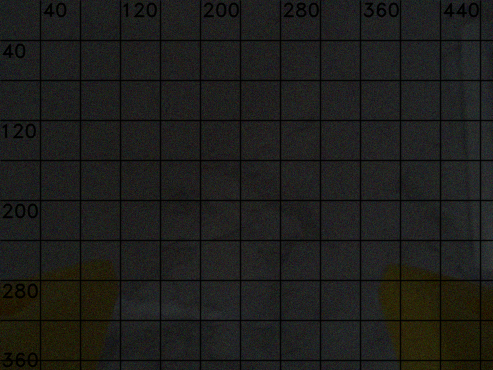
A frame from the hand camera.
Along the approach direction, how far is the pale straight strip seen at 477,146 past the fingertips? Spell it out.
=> one hundred twenty-eight millimetres
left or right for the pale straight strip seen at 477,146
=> right
